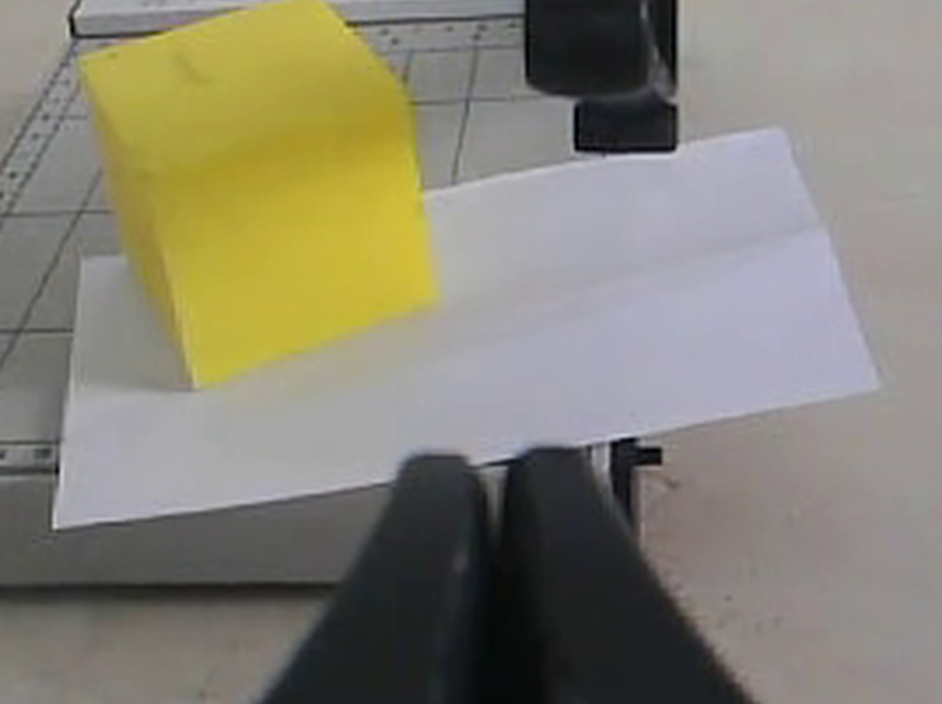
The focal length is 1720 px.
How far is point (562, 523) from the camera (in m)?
0.103
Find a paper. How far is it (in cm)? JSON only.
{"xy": [621, 292], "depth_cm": 40.5}
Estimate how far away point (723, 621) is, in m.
0.370
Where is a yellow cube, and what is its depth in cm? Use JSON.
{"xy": [253, 131], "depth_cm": 37.3}
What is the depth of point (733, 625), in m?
0.369
